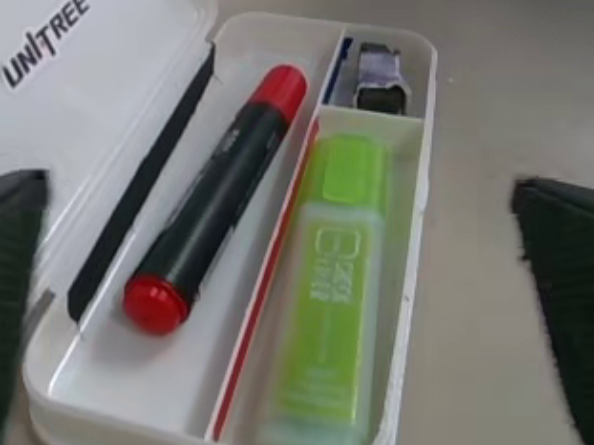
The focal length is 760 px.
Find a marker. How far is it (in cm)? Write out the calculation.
Location: (216, 195)
Edges: (191, 184), (243, 212)
Size in the image = sqrt((243 - 191)^2 + (212 - 184)^2) = 59 px
Actual size: about 1.8 cm
Depth = focal length * actual size / size in the image = 760 * 1.8 / 59 = 23.2 cm
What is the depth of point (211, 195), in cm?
22.7
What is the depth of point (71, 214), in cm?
20.9
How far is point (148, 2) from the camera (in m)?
0.27
